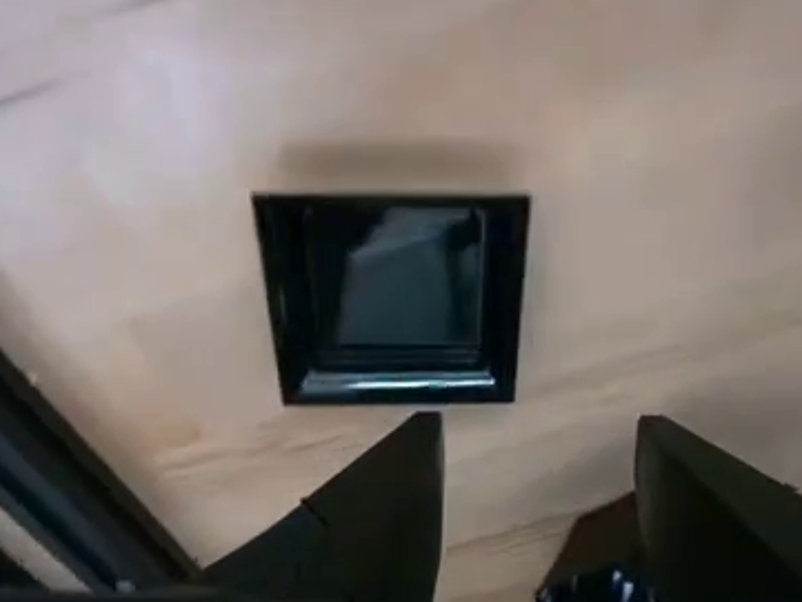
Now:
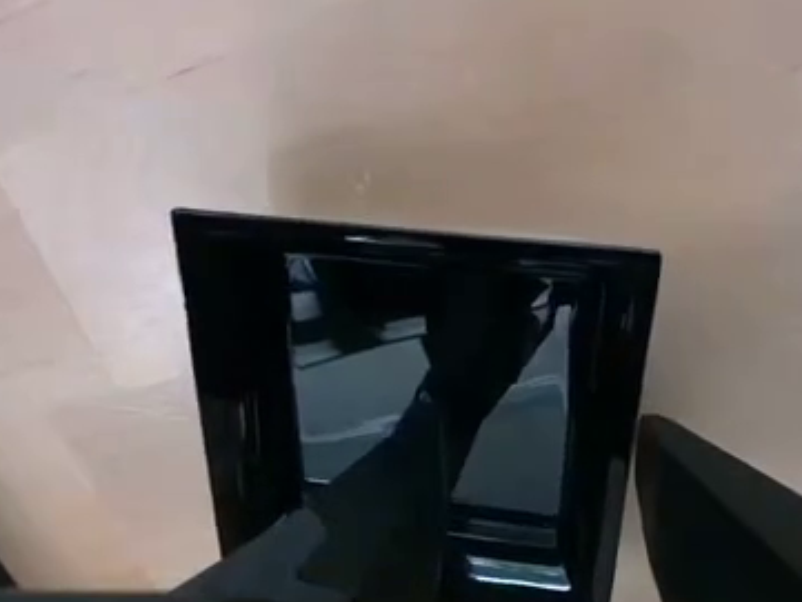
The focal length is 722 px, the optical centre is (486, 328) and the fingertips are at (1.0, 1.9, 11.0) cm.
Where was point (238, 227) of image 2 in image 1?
[292, 200]
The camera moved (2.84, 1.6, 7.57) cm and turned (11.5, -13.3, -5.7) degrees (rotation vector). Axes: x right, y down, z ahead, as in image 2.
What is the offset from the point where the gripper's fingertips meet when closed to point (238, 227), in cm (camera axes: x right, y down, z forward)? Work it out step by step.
Match in image 1: (292, 200)
Lens distortion: small
With the camera's turn undone = (292, 200) rotated by (-11.5, 13.3, 5.7) degrees = (472, 339)
Parallax in x = 472 - 238 = 234 px
Pixels from centre = 472 - 486 = -14 px
Depth = (focal length × move right - pixels from centre × move ahead) / parallax = (722 × 2.84 - (-14) × 7.57) / 234 = (2050.48 - (-105.98)) / 234 = 2156.46 / 234 = 9.2 cm
Right of the camera = (x - centre x) × depth / focal length = (238 - 486) × 9.2 / 722 = -3.2 cm
Down from the camera = (y - centre y) × depth / focal length = (227 - 328) × 9.2 / 722 = -1.3 cm
From the fingertips = (right, down, depth) - fingertips = (-3.2, -1.3, 9.2) - (1.0, 1.9, 11.0) = (-4.2, -3.2, -1.8) cm
Between the fingers? no
